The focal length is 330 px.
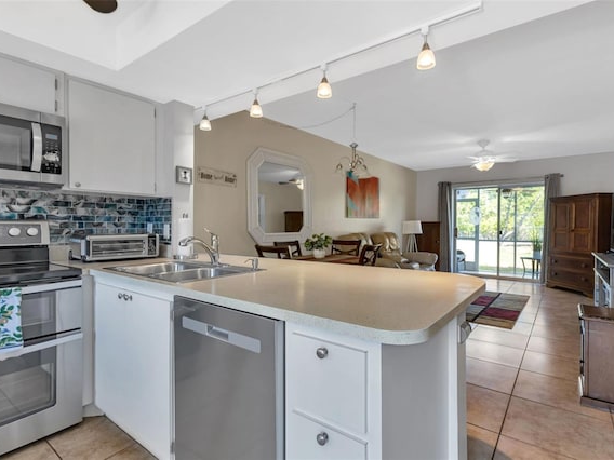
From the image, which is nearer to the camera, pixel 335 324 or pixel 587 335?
pixel 335 324

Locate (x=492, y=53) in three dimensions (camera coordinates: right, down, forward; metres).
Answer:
(1.41, -1.34, 2.49)

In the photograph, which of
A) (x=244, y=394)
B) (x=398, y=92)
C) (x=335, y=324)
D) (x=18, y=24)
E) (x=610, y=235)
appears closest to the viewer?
(x=335, y=324)

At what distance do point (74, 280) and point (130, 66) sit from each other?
138 cm

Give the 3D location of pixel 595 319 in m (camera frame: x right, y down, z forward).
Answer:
(1.89, 0.58, 2.14)

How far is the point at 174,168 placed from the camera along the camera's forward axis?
2.70 meters

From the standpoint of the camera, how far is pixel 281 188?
444 cm

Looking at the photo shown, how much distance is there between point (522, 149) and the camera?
5712 mm

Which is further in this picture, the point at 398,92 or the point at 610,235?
the point at 610,235

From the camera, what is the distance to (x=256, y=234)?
399cm

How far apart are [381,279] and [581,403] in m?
1.78

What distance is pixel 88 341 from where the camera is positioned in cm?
204

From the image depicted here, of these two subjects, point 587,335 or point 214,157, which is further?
point 214,157

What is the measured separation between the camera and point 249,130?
3933 mm

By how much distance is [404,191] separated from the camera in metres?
7.68

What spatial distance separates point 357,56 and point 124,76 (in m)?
1.57

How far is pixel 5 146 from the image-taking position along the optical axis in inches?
77.0

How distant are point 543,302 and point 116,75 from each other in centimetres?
591

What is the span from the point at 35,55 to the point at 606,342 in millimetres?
3974

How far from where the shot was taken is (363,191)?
20.0 feet

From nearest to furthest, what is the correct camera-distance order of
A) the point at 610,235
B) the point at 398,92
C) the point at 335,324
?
the point at 335,324 < the point at 398,92 < the point at 610,235

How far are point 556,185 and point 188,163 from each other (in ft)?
22.3

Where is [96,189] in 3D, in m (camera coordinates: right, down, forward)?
(-1.46, -0.28, 2.36)
